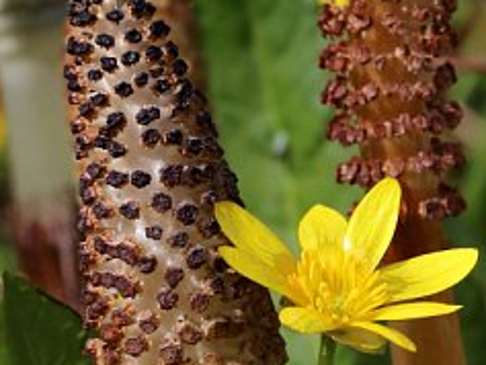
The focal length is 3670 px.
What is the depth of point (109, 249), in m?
0.42
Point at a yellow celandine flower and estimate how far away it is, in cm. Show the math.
Location: (345, 269)
Edges: (222, 247), (456, 306)
Size in pixels = √((456 − 222)² + (306 − 247)²) = 241 px
True size ≈ 2.8 cm
Distance from the camera = focal length × true size / size in pixels = 3670 × 2.8 / 241 = 42.6 cm
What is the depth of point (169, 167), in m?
0.42
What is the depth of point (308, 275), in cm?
42.7
